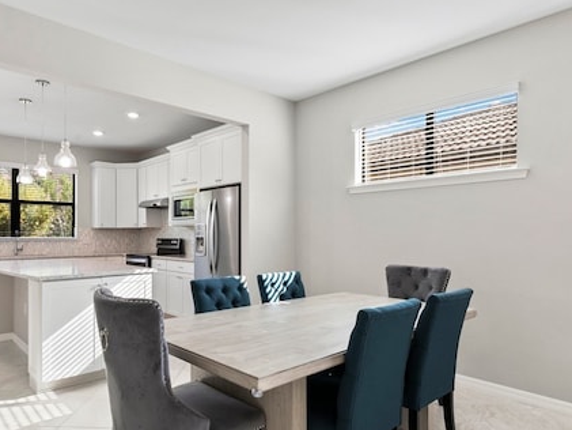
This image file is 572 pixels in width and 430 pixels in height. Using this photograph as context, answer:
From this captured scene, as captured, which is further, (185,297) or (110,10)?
(185,297)

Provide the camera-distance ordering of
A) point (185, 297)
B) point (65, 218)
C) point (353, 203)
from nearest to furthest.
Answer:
1. point (353, 203)
2. point (185, 297)
3. point (65, 218)

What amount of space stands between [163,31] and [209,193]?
6.66ft

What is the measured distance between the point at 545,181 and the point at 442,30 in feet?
4.38

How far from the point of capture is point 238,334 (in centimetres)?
181

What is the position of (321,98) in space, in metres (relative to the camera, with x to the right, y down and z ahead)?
(0.37, -1.26, 4.48)

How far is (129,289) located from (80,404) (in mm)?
972

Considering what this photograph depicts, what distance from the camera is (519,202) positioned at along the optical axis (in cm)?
314

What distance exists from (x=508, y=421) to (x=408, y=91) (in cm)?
270

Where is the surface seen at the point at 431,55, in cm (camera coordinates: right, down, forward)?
(122, -136, 362)

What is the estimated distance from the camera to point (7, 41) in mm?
2502

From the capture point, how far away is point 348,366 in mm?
1538

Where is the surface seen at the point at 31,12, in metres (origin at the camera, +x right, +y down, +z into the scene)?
(-1.74, -1.37, 2.62)

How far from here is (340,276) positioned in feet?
13.8

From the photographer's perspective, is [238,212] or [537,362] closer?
[537,362]

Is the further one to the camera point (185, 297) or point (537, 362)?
point (185, 297)

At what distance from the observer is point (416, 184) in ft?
12.0

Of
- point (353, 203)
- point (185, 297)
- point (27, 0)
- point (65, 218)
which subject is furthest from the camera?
point (65, 218)

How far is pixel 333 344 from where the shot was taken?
169 centimetres

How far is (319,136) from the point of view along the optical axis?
4461 millimetres

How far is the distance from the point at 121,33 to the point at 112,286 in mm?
1999

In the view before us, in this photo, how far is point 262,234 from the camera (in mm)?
4271

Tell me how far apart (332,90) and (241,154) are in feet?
3.86
